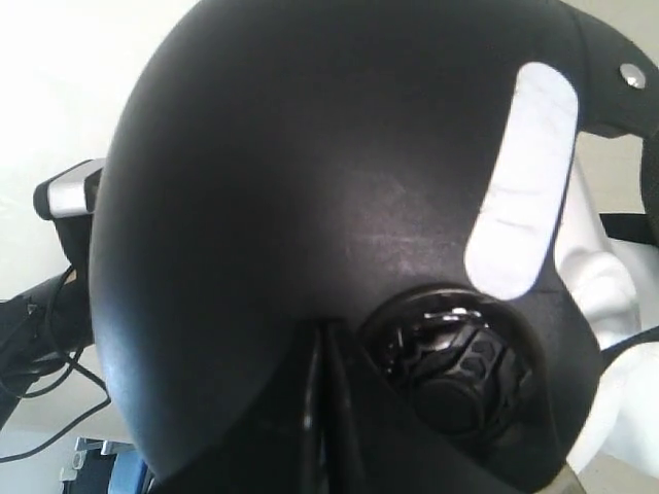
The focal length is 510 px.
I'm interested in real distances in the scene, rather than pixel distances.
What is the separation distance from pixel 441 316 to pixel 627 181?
402 mm

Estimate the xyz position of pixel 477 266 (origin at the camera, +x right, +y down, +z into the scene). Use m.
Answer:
(0.035, 0.010, 0.118)

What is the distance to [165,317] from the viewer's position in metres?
0.128

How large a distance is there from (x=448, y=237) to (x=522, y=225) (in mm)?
18

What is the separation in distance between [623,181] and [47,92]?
75.7 centimetres

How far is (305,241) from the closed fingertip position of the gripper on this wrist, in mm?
28

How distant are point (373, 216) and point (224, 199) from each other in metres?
0.036

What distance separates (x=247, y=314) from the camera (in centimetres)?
12.2

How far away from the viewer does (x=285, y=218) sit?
119 mm

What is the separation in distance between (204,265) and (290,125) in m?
0.040

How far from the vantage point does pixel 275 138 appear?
12.0cm

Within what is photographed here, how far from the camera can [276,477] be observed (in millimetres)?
62

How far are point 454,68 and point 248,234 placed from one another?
63 millimetres

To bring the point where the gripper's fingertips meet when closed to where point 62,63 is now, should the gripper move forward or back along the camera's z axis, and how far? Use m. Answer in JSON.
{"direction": "forward", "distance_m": 0.630}

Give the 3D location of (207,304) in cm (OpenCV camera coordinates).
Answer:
(-2.9, 1.9, 12.4)

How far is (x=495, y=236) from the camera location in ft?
0.388

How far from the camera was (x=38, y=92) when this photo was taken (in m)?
0.755

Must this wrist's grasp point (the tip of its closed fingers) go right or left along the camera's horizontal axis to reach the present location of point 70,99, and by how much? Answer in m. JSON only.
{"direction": "left", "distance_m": 0.385}

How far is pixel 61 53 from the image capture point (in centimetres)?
74.5

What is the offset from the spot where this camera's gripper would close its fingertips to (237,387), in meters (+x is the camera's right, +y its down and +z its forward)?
(-0.022, 0.008, 0.005)

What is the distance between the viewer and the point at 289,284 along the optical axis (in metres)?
0.119

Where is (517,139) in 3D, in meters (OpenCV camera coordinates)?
(0.045, -0.020, 0.122)
